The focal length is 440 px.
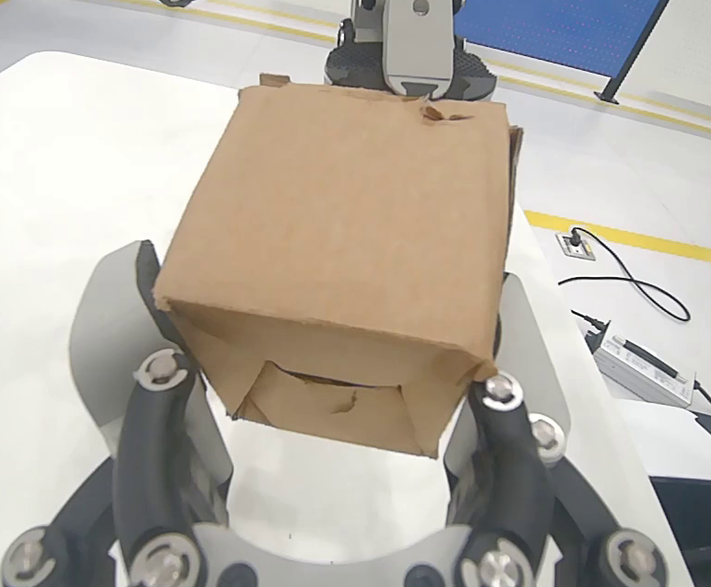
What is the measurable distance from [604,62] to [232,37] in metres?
2.35

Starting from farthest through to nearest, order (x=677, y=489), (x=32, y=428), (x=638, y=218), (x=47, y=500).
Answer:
(x=638, y=218) > (x=677, y=489) > (x=32, y=428) > (x=47, y=500)

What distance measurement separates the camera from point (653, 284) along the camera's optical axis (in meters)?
1.56

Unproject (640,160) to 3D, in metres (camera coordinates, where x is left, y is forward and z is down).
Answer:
(-1.507, 2.312, -0.701)

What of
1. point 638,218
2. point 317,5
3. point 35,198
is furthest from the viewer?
point 317,5

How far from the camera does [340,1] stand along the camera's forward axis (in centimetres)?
258.5

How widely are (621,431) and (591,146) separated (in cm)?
245.1

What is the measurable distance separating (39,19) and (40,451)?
9.090 ft

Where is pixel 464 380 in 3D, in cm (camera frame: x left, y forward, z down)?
(-2.3, 9.5, 1.8)

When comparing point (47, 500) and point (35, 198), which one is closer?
point (47, 500)

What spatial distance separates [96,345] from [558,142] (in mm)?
2609

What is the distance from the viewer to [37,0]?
7.242ft

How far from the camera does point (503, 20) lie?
2.64 meters

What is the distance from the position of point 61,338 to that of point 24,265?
7.1 centimetres

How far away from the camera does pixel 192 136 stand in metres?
0.44

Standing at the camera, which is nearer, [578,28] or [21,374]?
[21,374]

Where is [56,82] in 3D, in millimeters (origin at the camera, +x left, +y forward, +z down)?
(327, 447, -231)

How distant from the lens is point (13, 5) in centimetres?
210.4

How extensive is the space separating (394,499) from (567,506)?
6.49 inches

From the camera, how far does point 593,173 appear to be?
6.963 feet

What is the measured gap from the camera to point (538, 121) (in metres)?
2.46

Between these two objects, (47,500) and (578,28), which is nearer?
(47,500)

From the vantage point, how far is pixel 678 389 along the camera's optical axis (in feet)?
3.66
